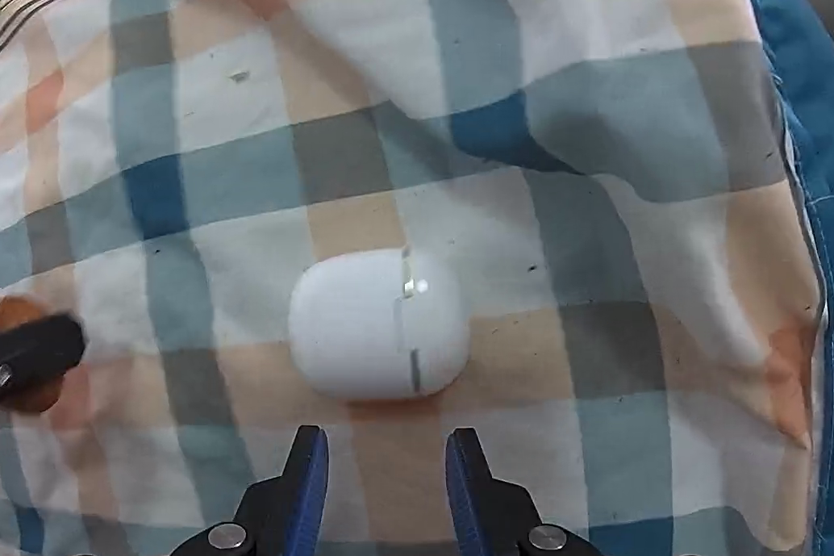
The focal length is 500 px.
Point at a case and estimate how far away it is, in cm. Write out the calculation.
Location: (379, 323)
Edges: (288, 334), (468, 317)
Size in pixels = √((468 − 288)² + (334 − 317)²) = 181 px
Physical size ≈ 4.9 cm
Depth = focal length × physical size ÷ size in pixels = 500 × 4.9 ÷ 181 = 13.5 cm
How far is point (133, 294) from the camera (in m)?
0.17
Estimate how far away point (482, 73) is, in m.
0.12
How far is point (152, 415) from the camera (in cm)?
17.1
